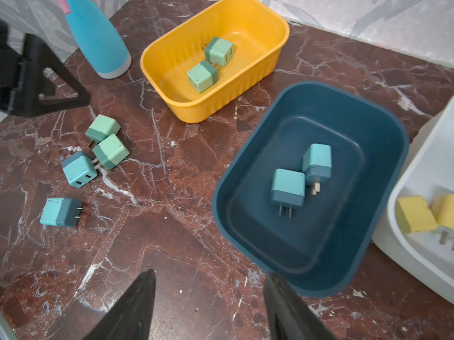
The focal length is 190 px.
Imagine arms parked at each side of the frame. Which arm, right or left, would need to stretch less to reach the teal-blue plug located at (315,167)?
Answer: right
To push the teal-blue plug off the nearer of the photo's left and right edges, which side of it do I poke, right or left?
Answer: left
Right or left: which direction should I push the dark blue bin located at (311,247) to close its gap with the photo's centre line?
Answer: left
